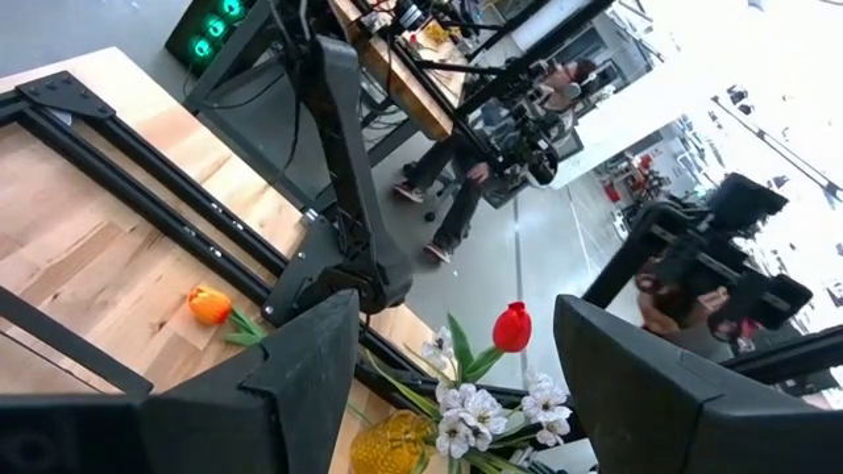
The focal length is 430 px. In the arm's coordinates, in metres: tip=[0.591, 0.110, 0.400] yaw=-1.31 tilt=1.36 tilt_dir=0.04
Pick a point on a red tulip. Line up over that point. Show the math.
Red tulip: pixel (511, 327)
Where the gripper would land: below the image
Gap right in the image ≈ 0.178 m
Gap up in the image ≈ 0.159 m
Image right, in the arm's axes = (cos(yaw), sin(yaw)) = (cos(-1.31), sin(-1.31)) = (0.258, -0.966)
Image up, in the arm's axes = (-sin(yaw), cos(yaw)) = (0.966, 0.258)
Move = gap right × image right + gap up × image up = 0.178 × (0.258, -0.966) + 0.159 × (0.966, 0.258) = (0.200, -0.131) m
Goal = tip + move = (0.591, 0.110) + (0.200, -0.131) = (0.791, -0.021) m
Length of the move = √(0.200² + (-0.131)²) = 0.239 m
Lined up already (within 0.02 m)? 0.239 ≥ 0.02, so no
